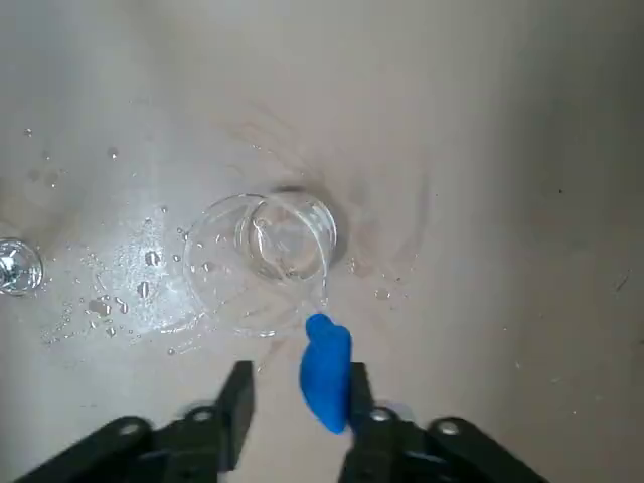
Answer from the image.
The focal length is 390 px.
### The pipette at (325, 369) is how far from the camera, in centimetres?
~13.7 centimetres.

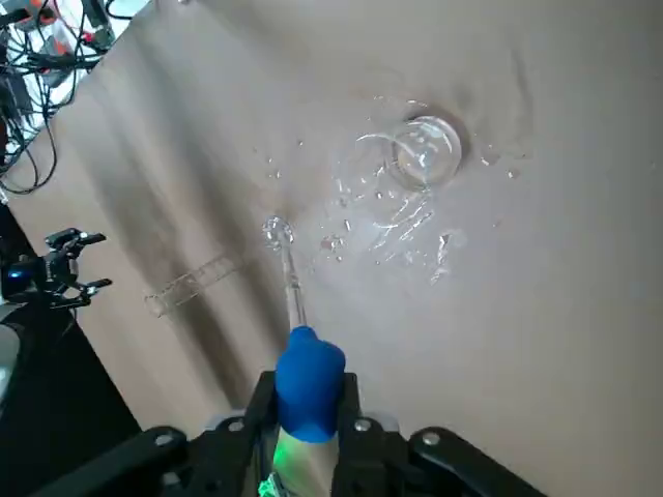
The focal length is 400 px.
### The pipette at (296, 342) is how far from the camera, in centimetres?
~15.1 centimetres.

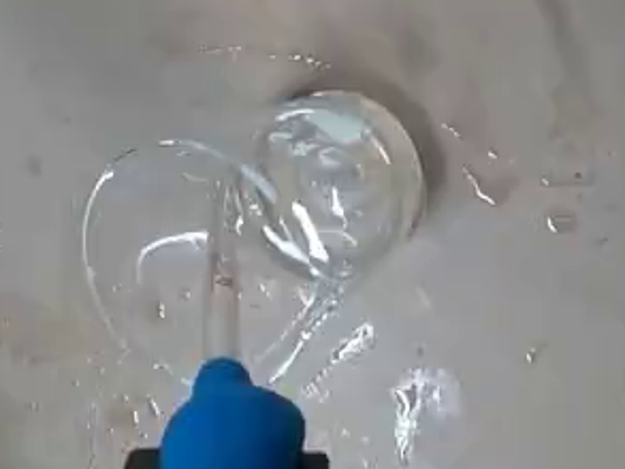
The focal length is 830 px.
### The pipette at (229, 453) is how far from the camera, in centimetres?
~13.7 centimetres.

